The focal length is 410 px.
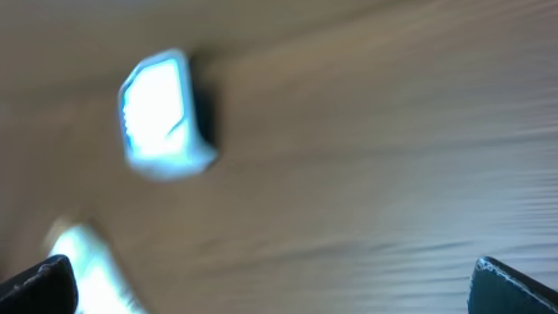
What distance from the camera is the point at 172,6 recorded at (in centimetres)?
45.0

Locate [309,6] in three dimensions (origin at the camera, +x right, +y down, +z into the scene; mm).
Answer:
(34, -166, 439)

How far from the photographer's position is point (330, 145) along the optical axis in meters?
0.44

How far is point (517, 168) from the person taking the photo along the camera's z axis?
345 millimetres

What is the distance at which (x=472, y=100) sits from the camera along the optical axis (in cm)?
37.9

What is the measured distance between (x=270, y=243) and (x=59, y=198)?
397 mm

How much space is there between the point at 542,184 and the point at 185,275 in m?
0.37

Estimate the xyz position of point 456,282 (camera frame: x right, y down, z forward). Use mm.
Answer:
(146, 102, 343)

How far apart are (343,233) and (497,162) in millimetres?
152

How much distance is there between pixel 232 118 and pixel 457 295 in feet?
1.04

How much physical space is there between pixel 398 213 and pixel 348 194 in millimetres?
53

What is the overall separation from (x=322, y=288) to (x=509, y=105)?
0.786 feet

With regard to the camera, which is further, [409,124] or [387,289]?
[409,124]

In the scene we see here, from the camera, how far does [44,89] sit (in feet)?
2.22

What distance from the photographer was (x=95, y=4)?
0.45 metres

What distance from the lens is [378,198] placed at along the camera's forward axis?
395mm

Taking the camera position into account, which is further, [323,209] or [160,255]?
[160,255]

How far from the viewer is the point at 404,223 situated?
377 millimetres

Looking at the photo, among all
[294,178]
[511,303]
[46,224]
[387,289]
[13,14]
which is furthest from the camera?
[46,224]

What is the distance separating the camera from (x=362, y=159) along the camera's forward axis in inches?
16.33

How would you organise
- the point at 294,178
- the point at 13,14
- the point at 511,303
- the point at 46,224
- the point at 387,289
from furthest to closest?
the point at 46,224
the point at 13,14
the point at 294,178
the point at 387,289
the point at 511,303

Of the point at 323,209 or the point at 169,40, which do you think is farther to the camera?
the point at 169,40

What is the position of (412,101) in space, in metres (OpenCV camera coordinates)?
(0.134, -0.056, 0.407)
